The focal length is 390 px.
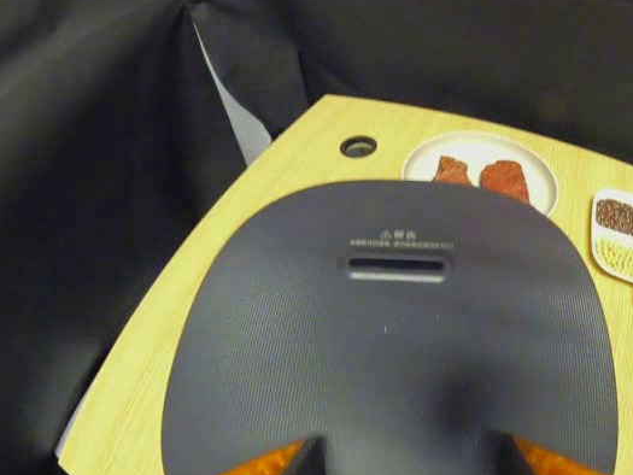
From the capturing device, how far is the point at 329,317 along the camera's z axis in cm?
18.8

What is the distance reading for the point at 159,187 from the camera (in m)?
0.96

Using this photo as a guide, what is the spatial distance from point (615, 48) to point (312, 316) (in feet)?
1.84

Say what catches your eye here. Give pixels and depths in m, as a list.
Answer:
- closed rice cooker [391,358]: 0.167 m

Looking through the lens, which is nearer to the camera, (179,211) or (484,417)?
(484,417)

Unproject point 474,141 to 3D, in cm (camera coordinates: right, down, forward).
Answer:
(21.9, -16.5, 50.9)

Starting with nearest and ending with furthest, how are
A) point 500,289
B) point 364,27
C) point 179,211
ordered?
point 500,289
point 364,27
point 179,211

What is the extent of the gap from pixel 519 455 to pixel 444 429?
0.04 meters

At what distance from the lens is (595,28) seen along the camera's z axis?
0.35m

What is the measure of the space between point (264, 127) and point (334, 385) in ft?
3.53

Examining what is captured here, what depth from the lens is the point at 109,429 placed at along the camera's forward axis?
1.160 feet

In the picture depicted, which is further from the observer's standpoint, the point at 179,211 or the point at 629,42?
the point at 179,211

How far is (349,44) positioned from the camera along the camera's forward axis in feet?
2.18

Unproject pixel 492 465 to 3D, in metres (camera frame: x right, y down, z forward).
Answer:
(0.070, 0.110, 0.123)

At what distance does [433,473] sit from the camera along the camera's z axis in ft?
0.42

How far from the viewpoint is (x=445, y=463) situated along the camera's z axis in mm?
129

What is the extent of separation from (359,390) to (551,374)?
9.2cm

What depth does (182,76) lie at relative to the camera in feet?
2.87
